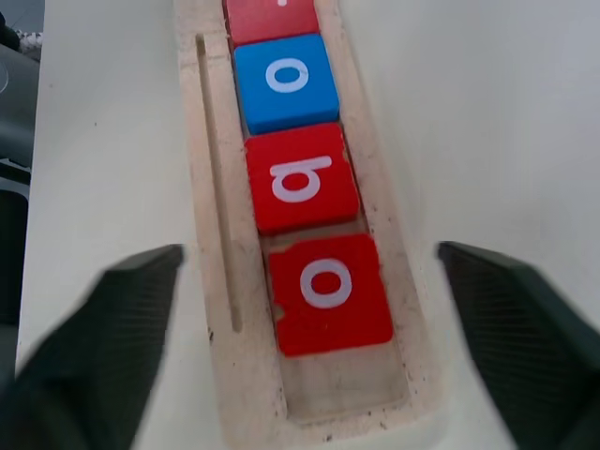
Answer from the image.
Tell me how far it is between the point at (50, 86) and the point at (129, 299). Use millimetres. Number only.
118
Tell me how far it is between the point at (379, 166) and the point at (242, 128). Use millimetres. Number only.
45
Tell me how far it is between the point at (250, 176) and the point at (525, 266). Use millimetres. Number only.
73
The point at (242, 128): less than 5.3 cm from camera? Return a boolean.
false
